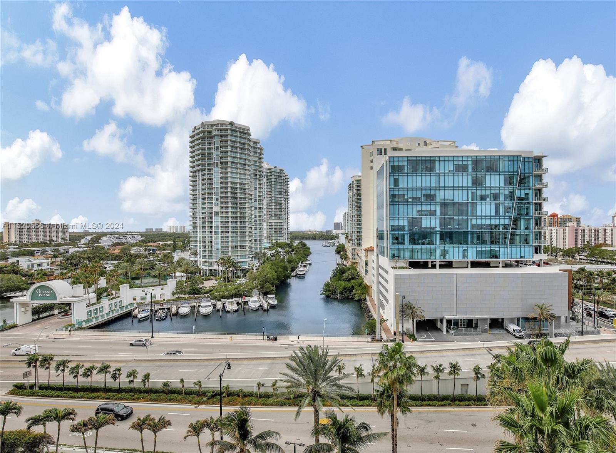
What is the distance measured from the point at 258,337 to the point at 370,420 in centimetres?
2176

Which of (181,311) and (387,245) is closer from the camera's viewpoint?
(387,245)

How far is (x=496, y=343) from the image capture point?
33.8 meters

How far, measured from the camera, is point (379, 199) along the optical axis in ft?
174

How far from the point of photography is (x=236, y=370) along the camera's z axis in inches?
1101

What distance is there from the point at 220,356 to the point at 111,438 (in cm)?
1225

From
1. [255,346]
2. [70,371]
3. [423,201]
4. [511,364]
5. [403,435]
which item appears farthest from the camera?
[423,201]

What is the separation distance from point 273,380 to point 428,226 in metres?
30.6

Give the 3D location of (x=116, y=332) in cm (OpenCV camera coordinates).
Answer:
(-2668, 1472, 4288)

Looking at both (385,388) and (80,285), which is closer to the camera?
(385,388)

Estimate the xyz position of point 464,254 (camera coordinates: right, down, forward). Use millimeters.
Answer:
(22463, 4024, 44156)

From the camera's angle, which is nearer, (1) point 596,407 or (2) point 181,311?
(1) point 596,407

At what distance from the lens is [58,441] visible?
1895 cm

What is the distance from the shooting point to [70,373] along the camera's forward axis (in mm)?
26391

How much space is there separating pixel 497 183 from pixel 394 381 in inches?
1530

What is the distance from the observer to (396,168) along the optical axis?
4469 centimetres

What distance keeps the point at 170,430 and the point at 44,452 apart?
6641 millimetres

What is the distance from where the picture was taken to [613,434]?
845cm

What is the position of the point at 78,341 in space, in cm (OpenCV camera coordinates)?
(-2962, 1487, 3984)

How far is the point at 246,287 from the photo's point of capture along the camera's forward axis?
71688 mm

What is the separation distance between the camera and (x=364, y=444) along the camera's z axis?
1395 centimetres

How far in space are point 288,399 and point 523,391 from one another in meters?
16.0

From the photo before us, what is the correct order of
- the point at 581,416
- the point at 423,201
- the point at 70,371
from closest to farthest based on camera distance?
the point at 581,416 < the point at 70,371 < the point at 423,201
